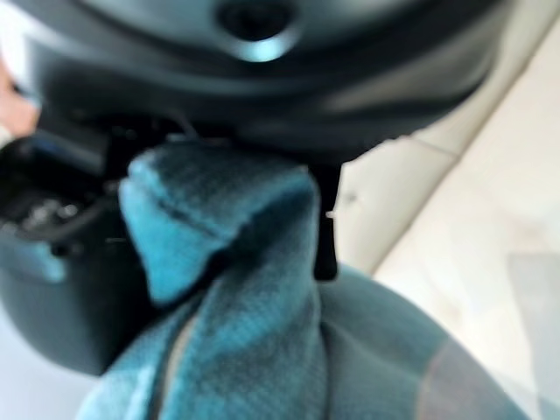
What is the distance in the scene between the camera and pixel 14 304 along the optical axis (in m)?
0.06

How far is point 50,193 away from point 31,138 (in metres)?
0.01

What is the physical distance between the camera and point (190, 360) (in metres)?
0.06

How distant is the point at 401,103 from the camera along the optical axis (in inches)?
2.51

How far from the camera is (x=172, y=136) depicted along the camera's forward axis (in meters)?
0.06

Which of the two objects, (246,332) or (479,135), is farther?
(479,135)

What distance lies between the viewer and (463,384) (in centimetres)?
8.5

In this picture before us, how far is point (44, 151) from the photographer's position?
0.206 feet

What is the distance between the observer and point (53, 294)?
0.06 meters

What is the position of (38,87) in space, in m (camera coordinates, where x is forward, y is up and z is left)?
(0.055, 0.028, 0.051)

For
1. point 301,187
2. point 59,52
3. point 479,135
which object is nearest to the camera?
point 59,52

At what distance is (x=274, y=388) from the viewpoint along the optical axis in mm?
63

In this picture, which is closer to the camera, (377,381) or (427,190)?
(377,381)

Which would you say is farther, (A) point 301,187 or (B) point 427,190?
(B) point 427,190

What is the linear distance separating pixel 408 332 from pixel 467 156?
0.59 meters

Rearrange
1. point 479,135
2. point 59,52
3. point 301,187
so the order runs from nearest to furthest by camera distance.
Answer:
point 59,52
point 301,187
point 479,135

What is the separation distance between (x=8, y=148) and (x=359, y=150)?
8.7cm

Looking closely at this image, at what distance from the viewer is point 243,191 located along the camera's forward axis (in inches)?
2.47

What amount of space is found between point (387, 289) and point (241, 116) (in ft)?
0.29

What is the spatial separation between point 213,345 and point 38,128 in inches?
2.54

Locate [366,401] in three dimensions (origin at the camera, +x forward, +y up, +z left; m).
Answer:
(0.071, -0.049, -0.024)

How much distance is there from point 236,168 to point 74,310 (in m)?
0.05

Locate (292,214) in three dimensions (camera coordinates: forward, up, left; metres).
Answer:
(0.072, 0.001, -0.004)
